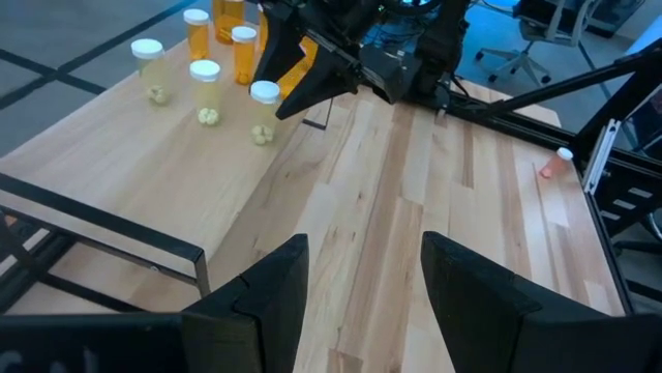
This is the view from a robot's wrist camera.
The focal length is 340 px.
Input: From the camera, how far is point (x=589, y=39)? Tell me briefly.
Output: About 430.4 centimetres from the camera.
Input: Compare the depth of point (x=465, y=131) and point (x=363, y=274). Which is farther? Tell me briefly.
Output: Farther: point (x=465, y=131)
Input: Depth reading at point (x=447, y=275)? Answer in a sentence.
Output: I'd say 8.6 centimetres.
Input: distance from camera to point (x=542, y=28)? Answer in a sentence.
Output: That's 264.1 centimetres.
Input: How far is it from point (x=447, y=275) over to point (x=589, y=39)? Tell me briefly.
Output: Roughly 569.4 centimetres in a straight line.
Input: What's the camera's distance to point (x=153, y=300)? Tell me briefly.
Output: 36.4 centimetres.
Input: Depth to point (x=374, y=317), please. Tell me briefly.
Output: 40.4 centimetres.
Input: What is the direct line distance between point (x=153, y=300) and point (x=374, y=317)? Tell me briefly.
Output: Estimated: 25.2 centimetres.
